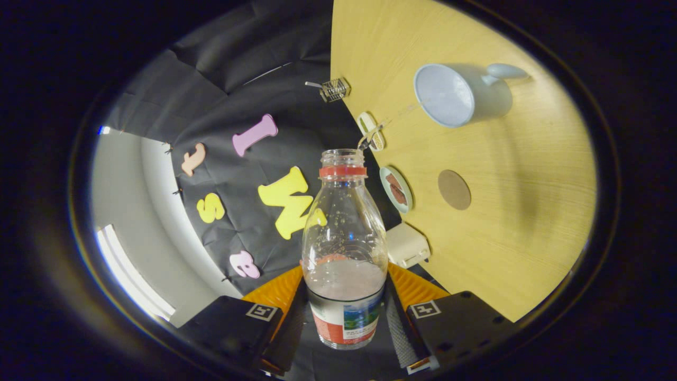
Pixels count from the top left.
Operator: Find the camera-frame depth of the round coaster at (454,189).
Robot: 31.6 cm
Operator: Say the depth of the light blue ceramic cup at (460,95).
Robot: 9.0 cm
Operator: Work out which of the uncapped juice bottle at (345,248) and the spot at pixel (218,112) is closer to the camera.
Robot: The uncapped juice bottle at (345,248)
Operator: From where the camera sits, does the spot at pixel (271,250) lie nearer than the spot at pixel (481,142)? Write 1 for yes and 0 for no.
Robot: 0
